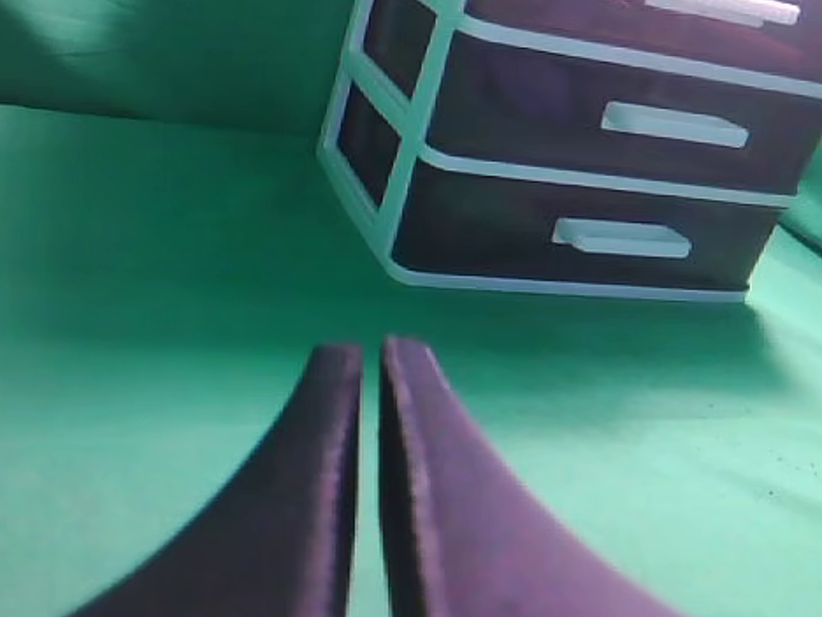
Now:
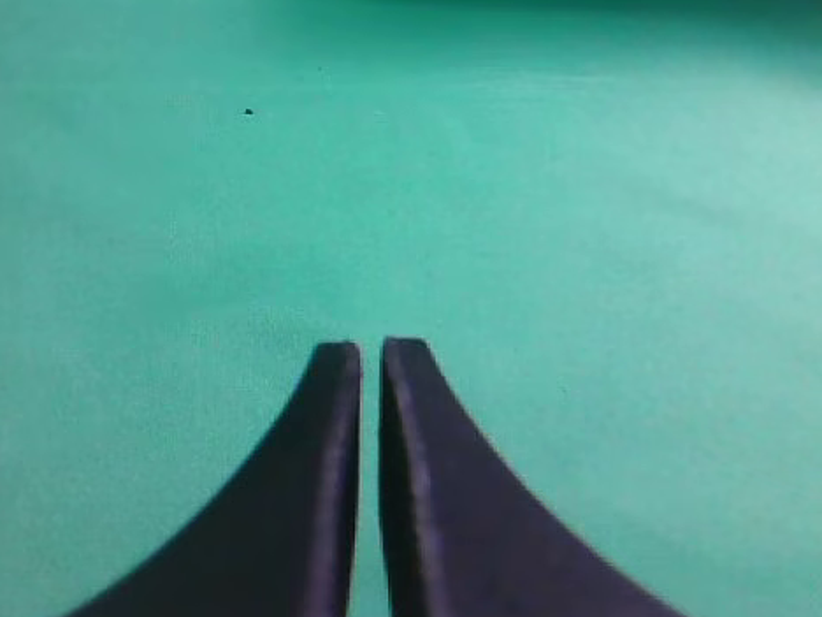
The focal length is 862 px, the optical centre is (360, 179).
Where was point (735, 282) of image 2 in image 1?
out of view
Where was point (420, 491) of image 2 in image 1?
on the gripper
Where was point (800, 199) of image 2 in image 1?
hidden
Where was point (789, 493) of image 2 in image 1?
out of view
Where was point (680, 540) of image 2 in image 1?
out of view
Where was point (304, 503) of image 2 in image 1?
on the gripper
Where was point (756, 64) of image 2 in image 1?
hidden
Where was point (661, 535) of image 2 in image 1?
out of view
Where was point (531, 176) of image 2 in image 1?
hidden
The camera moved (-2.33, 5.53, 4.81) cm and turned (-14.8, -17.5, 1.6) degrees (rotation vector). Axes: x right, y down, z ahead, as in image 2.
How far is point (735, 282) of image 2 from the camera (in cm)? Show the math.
Match in image 1: out of view, so can't triangulate
Depth ~ 31.3 cm
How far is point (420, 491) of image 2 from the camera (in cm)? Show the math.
Match in image 1: it moves with the camera, so can't triangulate
Depth ~ 8.2 cm
